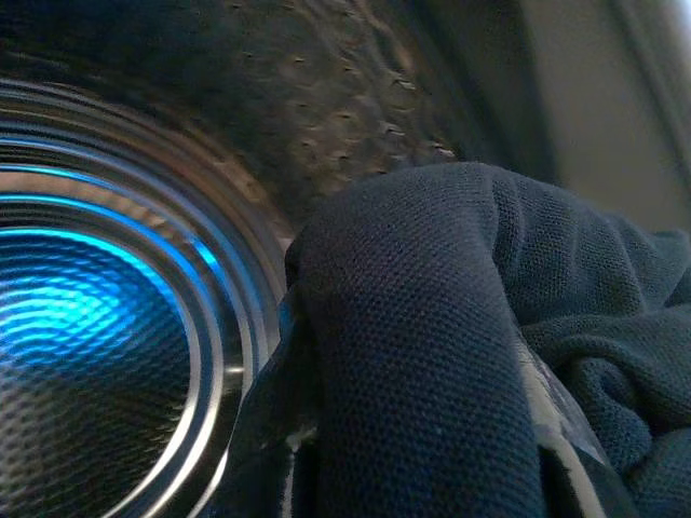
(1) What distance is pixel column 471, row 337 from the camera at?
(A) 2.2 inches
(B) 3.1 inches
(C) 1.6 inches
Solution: (A) 2.2 inches
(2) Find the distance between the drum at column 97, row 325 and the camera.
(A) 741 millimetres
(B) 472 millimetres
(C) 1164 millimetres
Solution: (B) 472 millimetres
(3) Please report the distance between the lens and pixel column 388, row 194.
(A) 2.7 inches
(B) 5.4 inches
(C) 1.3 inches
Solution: (A) 2.7 inches
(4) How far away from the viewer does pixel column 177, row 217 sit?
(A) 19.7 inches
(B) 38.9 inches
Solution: (A) 19.7 inches
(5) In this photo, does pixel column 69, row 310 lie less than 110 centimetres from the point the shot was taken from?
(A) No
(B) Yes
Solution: (B) Yes
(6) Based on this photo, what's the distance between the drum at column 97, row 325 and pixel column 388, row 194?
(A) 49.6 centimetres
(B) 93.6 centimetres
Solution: (A) 49.6 centimetres
